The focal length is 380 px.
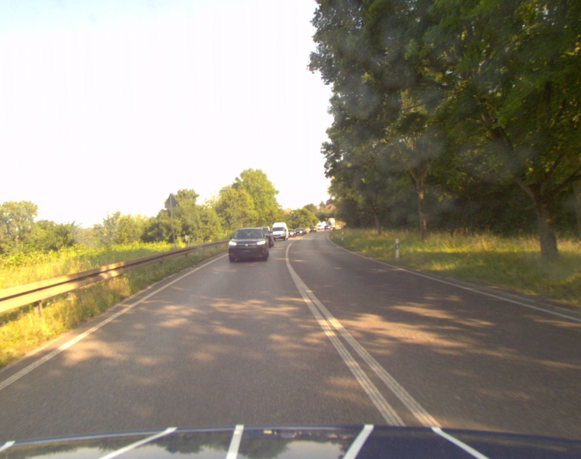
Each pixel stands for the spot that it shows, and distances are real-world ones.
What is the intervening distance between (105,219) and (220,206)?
2376 cm

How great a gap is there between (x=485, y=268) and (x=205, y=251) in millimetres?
14198

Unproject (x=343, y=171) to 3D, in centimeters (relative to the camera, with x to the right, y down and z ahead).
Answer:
(470, -544, 3729)

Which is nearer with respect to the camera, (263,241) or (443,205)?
(263,241)

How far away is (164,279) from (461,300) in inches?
333

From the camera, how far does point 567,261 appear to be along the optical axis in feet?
43.4

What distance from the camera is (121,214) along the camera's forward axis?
49667 millimetres

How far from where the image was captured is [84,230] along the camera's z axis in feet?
120

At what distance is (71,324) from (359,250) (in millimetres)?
22185

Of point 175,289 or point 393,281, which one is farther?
point 393,281

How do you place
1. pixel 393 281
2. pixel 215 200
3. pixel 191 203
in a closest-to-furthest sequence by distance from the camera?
pixel 393 281, pixel 191 203, pixel 215 200

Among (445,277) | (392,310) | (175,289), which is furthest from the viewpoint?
(445,277)

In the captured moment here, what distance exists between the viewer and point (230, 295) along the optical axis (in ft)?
31.1

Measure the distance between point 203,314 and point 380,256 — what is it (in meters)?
15.4

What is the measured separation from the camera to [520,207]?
3223cm

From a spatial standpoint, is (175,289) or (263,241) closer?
(175,289)

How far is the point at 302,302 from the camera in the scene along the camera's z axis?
8533mm

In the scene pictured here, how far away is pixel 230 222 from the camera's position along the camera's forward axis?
6586 cm

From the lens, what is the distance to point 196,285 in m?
11.3

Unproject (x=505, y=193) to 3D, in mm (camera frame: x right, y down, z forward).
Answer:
(17657, -2988, 34952)

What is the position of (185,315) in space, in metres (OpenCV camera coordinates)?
(-2.13, 1.70, 7.36)

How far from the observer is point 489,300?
8784mm

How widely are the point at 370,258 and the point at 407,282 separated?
9.37m
